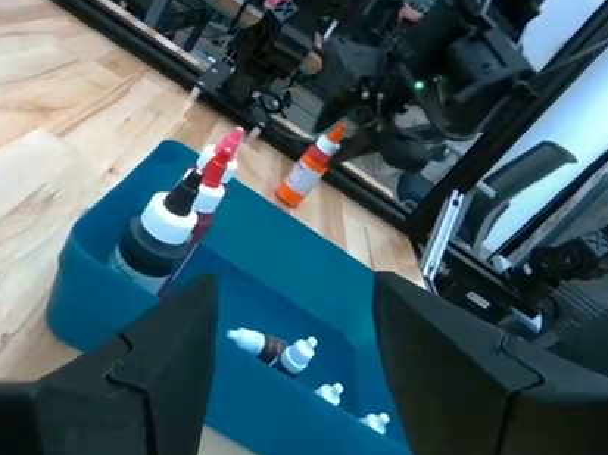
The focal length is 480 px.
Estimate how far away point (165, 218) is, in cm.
24.9
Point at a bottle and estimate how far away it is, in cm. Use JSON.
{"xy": [150, 251], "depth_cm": 25.2}
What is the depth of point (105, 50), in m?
0.66
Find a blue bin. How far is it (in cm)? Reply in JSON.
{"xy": [284, 299], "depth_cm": 43.9}
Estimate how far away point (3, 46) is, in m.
0.50
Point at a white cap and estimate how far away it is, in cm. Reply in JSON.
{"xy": [170, 226], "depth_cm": 24.9}
